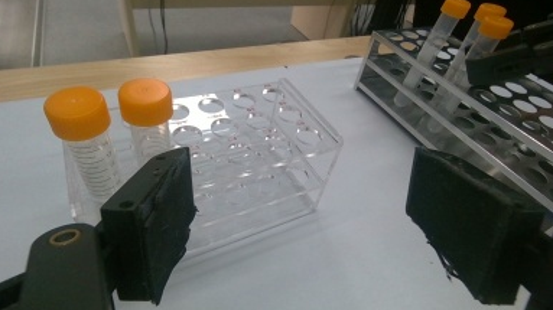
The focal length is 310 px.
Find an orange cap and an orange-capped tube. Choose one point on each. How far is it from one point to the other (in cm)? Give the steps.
Orange cap: at (75, 110), depth: about 11.4 cm
Orange-capped tube: at (143, 94), depth: about 12.6 cm
Gap across the image: about 2.2 cm
Depth gap = 12.6 - 11.4 = 1.2 cm
Total distance = sqrt(gap across the image^2 + depth gap^2) = sqrt(2.2^2 + 1.2^2) = 2.5 cm
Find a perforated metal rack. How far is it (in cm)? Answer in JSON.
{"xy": [507, 130], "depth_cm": 24.3}
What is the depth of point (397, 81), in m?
0.329
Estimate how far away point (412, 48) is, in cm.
32.4
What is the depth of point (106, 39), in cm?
184.0
